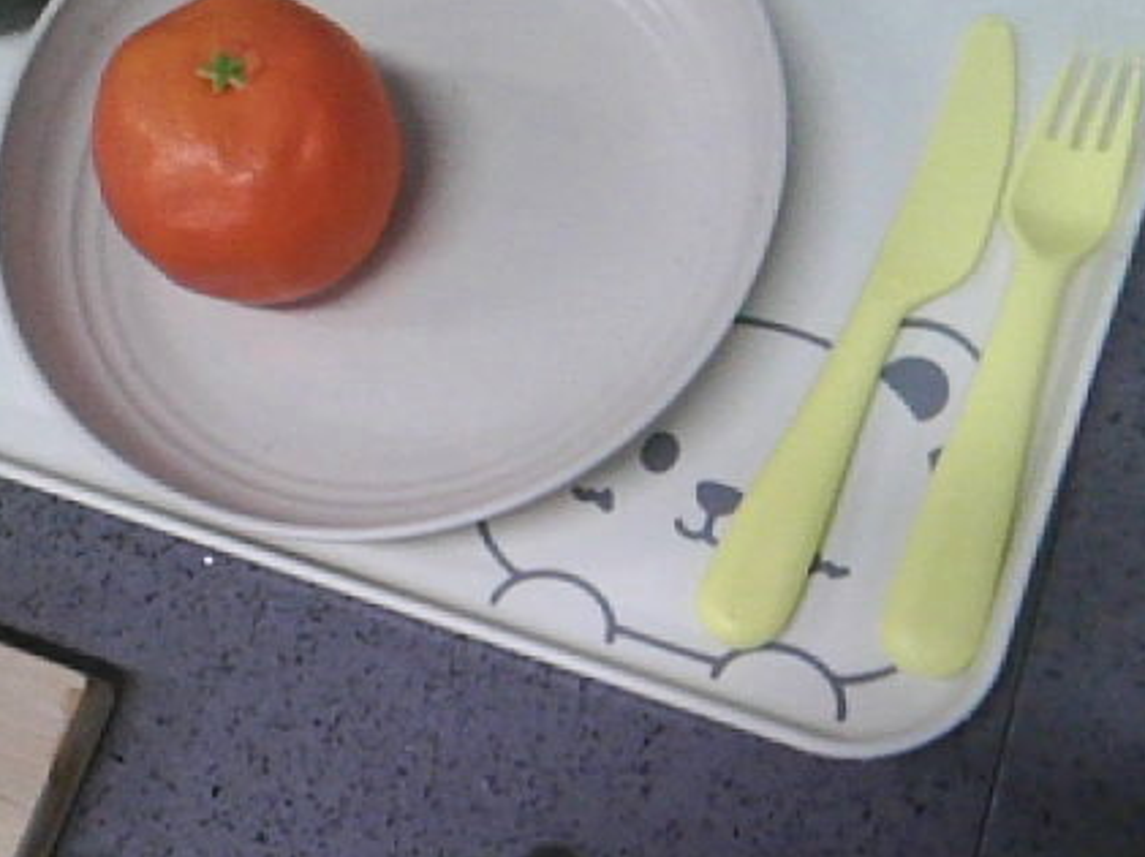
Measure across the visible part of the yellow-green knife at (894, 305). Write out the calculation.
Actual size: about 16.3 cm
Endpoints: (731, 645), (1013, 62)
Size in the image = sqrt((1013 - 731)^2 + (645 - 62)^2) = 648 px
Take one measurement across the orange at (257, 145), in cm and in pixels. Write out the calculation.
Actual size: about 6.8 cm
Endpoints: (116, 216), (381, 84)
Size in the image = sqrt((381 - 116)^2 + (216 - 84)^2) = 296 px
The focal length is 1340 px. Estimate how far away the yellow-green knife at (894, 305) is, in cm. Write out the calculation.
Depth = focal length * actual size / size in the image = 1340 * 16.3 / 648 = 33.7 cm
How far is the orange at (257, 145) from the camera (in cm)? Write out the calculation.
Depth = focal length * actual size / size in the image = 1340 * 6.8 / 296 = 30.8 cm
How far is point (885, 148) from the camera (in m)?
0.34
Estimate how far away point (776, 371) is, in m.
0.33
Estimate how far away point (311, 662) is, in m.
0.33
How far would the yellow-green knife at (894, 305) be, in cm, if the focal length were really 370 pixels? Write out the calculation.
Depth = focal length * actual size / size in the image = 370 * 16.3 / 648 = 9.3 cm
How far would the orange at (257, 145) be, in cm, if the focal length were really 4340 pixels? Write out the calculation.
Depth = focal length * actual size / size in the image = 4340 * 6.8 / 296 = 99.7 cm
